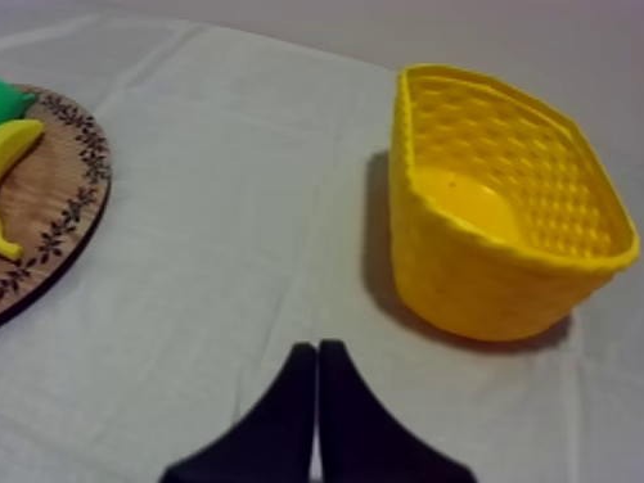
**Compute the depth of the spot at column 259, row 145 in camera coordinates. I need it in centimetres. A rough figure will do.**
approx. 44 centimetres

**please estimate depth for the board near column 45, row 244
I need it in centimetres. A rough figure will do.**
approx. 30 centimetres

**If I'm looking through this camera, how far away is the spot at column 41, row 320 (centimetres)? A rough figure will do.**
approx. 27 centimetres

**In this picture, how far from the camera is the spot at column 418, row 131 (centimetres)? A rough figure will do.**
approx. 43 centimetres

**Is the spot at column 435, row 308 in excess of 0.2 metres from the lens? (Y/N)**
Y

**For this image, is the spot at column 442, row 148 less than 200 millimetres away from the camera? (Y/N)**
N

